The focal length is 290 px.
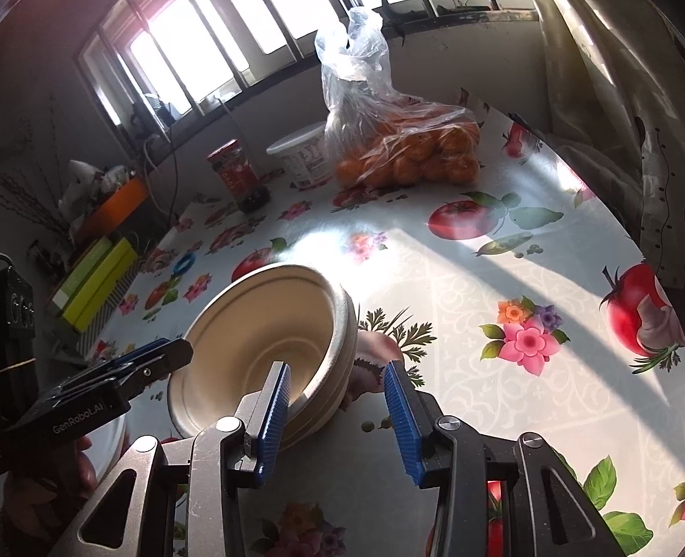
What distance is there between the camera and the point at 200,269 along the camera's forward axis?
422 mm

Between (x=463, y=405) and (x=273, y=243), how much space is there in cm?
30.3

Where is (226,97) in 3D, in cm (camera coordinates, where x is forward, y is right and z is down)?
(53.3, -26.5, -42.7)

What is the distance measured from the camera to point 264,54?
0.498 metres

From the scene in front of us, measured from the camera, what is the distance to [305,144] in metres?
0.412

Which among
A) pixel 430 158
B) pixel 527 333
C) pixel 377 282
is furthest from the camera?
pixel 430 158

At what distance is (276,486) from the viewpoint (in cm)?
14.0

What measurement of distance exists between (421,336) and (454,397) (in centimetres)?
5.0

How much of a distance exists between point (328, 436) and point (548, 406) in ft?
0.426

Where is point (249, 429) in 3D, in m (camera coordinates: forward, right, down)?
(0.075, -0.028, 0.045)

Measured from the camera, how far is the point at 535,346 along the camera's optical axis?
0.140 metres

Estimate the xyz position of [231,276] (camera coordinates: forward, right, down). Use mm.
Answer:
(354, -144, -4)

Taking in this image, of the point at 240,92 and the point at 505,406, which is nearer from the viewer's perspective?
the point at 505,406

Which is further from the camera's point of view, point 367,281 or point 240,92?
point 240,92

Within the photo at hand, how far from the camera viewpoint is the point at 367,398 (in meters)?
0.165

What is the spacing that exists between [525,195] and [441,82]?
352 mm

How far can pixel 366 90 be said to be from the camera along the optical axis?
1.013ft

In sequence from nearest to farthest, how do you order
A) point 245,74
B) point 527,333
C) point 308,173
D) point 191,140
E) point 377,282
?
point 527,333 < point 377,282 < point 308,173 < point 245,74 < point 191,140

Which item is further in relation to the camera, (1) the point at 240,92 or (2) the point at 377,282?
(1) the point at 240,92

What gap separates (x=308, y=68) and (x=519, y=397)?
0.618m

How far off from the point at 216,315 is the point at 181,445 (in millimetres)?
143

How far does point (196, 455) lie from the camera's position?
58 mm

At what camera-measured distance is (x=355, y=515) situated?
4.43 inches
